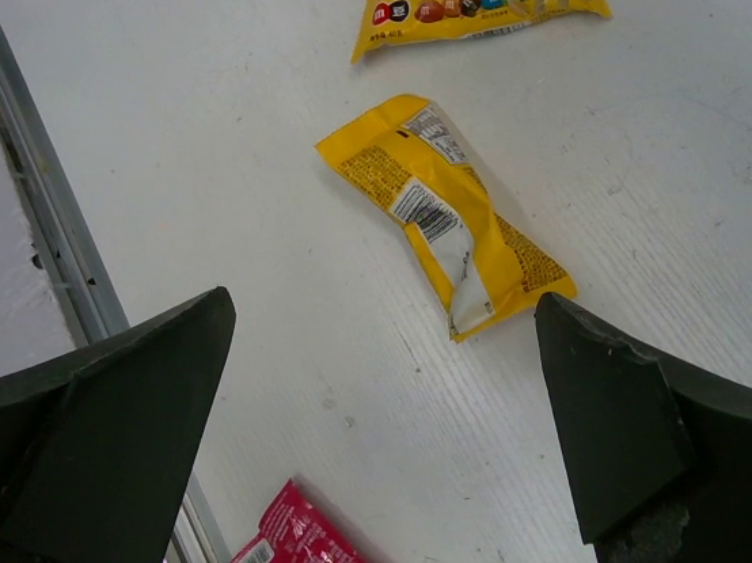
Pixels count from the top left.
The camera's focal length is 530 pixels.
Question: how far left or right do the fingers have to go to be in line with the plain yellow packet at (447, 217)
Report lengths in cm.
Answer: right by 2.5 cm

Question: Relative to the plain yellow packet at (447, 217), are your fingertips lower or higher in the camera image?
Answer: lower

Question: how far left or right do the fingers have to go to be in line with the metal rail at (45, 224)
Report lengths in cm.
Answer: left by 25.2 cm

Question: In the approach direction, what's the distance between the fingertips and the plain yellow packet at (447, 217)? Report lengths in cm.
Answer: 8.9 cm

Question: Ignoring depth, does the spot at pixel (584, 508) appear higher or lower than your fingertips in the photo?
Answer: lower

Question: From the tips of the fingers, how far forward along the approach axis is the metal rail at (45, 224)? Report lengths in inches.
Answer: 6.5 in

